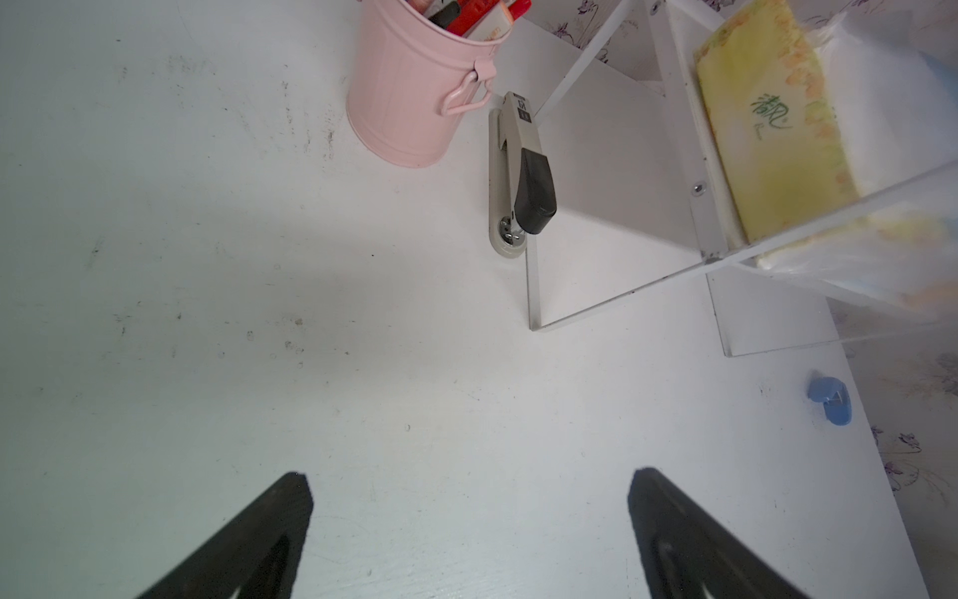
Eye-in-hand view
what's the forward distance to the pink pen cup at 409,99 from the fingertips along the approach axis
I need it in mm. Approx. 197 millimeters
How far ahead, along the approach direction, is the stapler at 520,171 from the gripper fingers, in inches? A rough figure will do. Approx. 9 inches
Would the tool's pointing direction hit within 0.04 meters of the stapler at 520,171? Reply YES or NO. NO
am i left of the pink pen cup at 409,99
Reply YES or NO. NO
